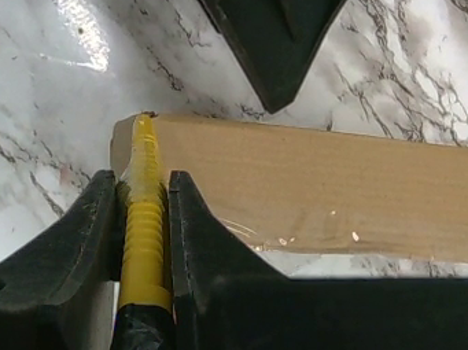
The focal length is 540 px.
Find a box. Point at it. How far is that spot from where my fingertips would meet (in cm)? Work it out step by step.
Where the fingertips would meet: pixel (144, 185), depth ~ 14.9 cm
Box: pixel (293, 190), depth ~ 22.1 cm
Forward = object depth - fingertip depth = 22.1 - 14.9 = 7.2 cm
Right of the fingertips ~ 5.8 cm
Down from the fingertips ~ 1.2 cm
Straight-line distance = sqrt(forward**2 + right**2 + down**2) = sqrt(7.2**2 + 5.8**2 + 1.2**2) = 9.3 cm
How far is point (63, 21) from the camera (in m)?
0.299
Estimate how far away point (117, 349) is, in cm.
8.6
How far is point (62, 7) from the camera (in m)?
0.299
